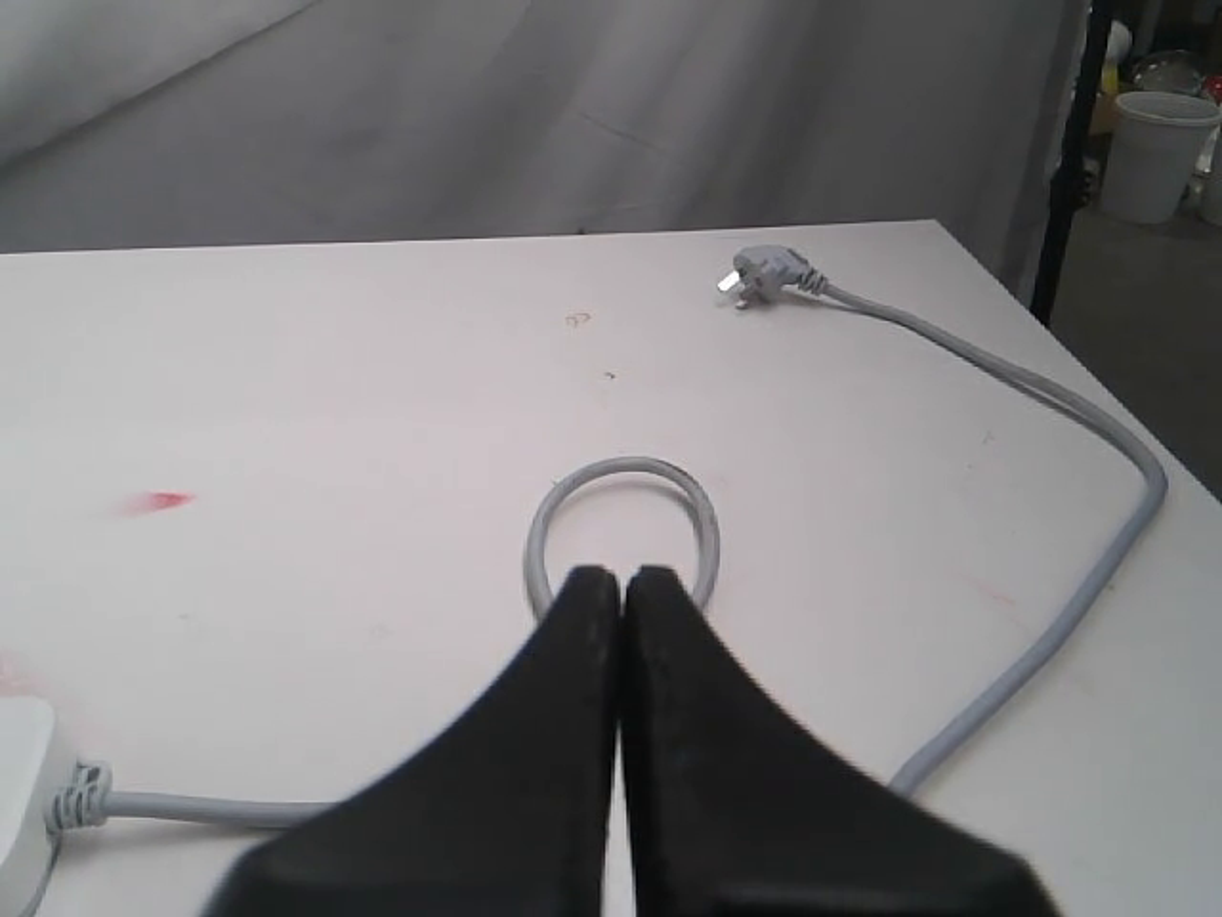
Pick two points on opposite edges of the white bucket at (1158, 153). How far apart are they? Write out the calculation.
Physical span ≈ 36.9 cm
Edges: (1149, 223), (1171, 94)
Span in the image = √((1171 − 1149)² + (223 − 94)²) = 131 px
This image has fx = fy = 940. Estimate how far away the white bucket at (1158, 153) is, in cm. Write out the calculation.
Depth = focal length × physical span / span in the image = 940 × 36.9 / 131 = 264.8 cm
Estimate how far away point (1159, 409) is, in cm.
192.8
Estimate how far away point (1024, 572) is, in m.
0.395
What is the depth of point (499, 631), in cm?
36.5
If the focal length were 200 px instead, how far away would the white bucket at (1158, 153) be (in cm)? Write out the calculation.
Depth = focal length × physical span / span in the image = 200 × 36.9 / 131 = 56.3 cm
